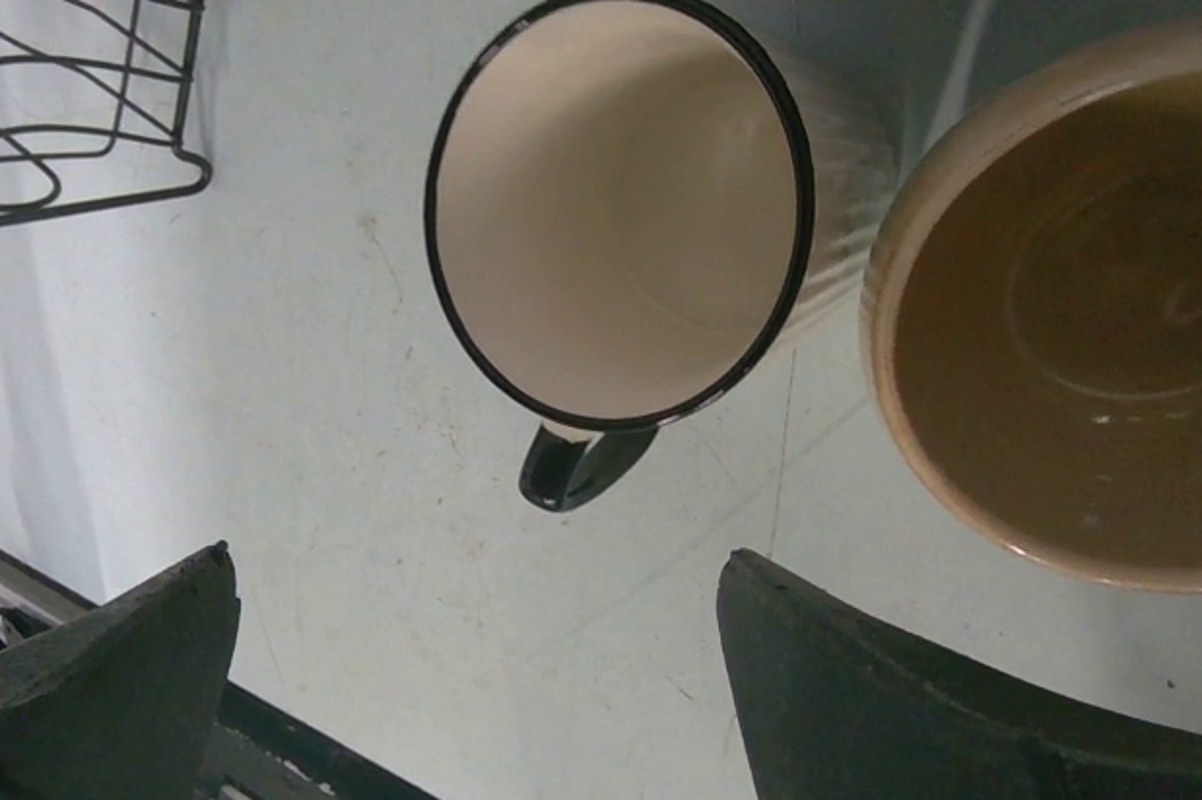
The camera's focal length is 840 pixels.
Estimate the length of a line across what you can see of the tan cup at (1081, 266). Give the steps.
Actual size ~ 8.7 cm
Edge pixels: (1081, 51), (1081, 573)
Size in the image = 573 - 51 = 522 px
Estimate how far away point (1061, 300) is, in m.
0.203
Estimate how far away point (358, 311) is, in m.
0.349
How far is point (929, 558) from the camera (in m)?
0.246
